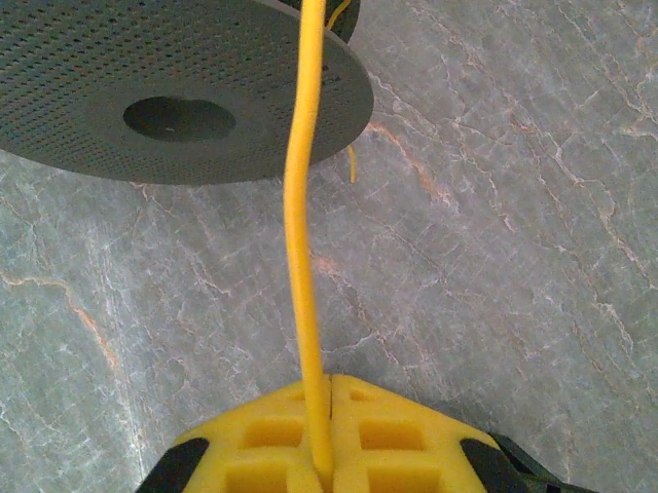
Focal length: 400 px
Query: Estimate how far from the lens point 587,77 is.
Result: Roughly 31.5 cm.
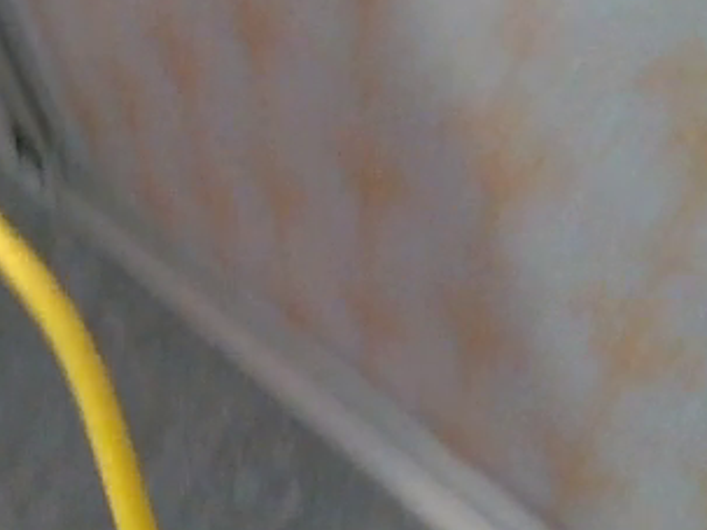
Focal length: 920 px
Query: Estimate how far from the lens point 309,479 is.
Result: Roughly 51.7 cm.
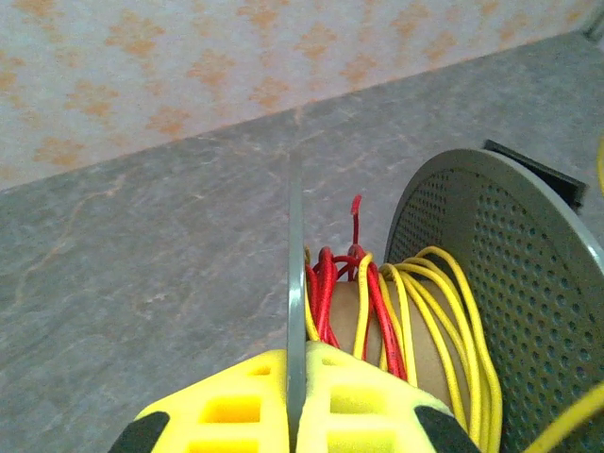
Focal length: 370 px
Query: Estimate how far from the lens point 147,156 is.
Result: Roughly 51.5 cm.
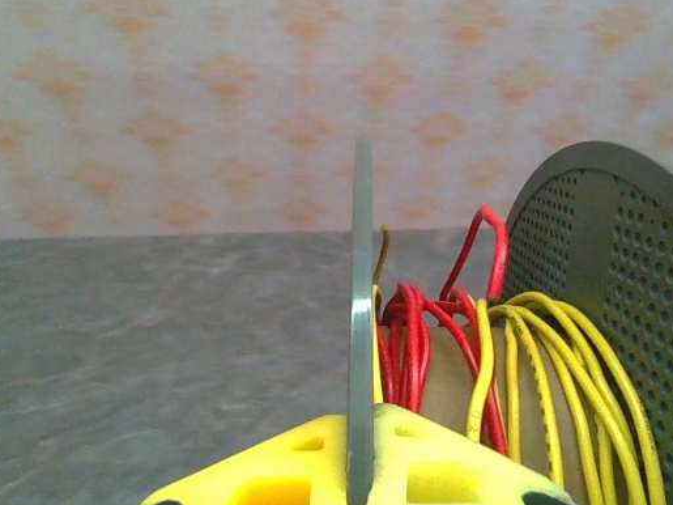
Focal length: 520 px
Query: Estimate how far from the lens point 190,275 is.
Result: Roughly 60.2 cm.
